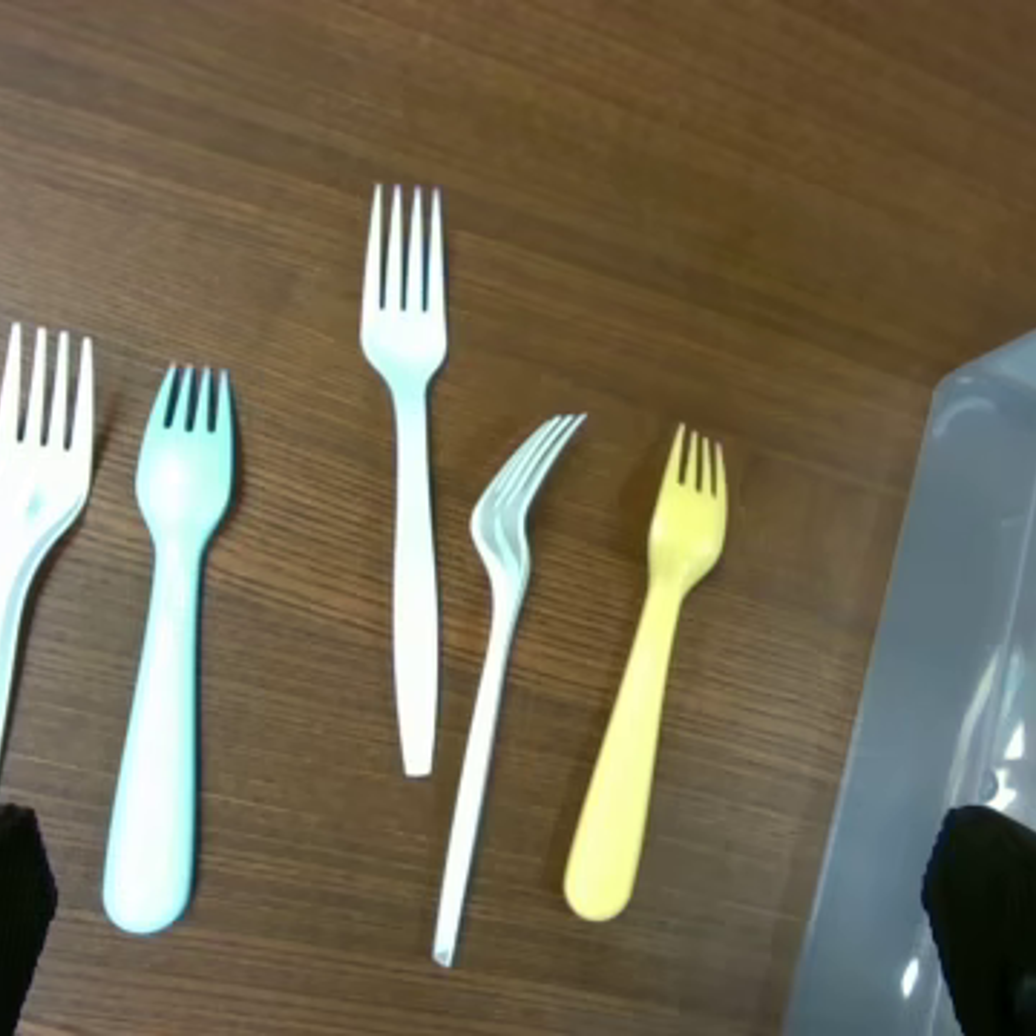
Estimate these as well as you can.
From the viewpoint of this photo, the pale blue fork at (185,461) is 0.264 m away.
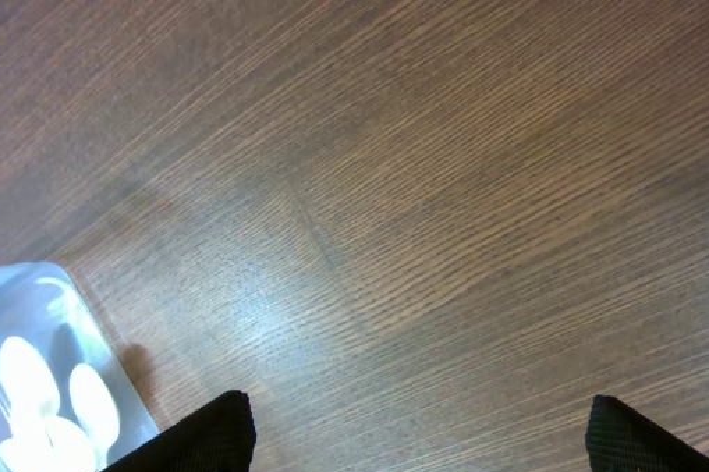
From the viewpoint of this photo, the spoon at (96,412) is 0.278 m away.
